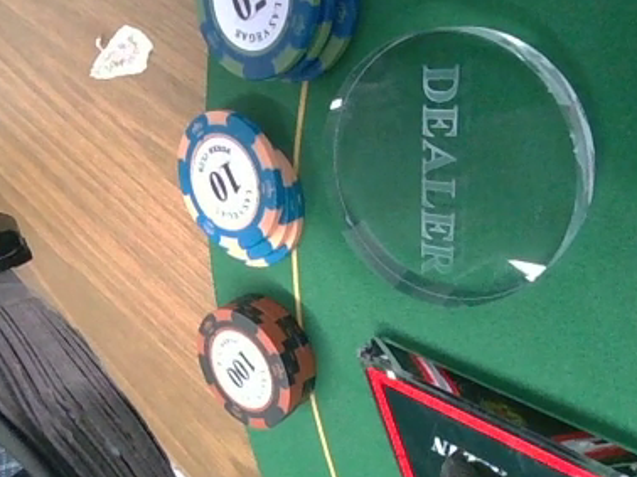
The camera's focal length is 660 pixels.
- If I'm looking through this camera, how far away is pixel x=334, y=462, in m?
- The depth is 0.205 meters.
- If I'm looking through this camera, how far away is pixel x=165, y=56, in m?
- The depth is 0.204 meters.
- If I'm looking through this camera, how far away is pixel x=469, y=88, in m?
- The depth is 0.139 meters.
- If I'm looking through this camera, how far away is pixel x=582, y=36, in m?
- The depth is 0.129 meters.
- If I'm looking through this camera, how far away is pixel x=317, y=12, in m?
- The depth is 0.153 meters.
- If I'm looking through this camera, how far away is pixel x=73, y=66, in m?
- The depth is 0.237 meters.
